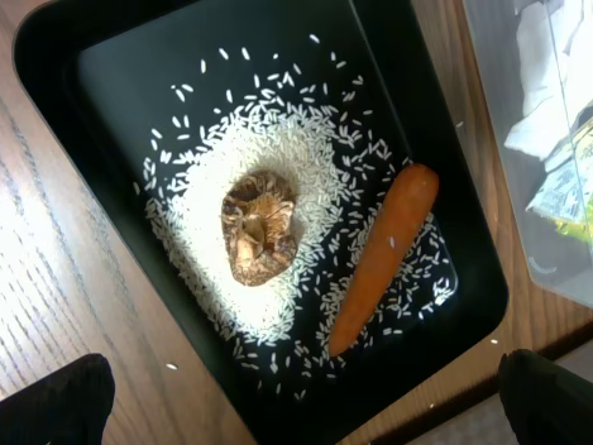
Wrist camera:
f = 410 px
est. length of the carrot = 5 inches
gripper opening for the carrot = 1 inch
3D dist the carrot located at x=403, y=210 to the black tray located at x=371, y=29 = 4 inches
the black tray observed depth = 10 inches
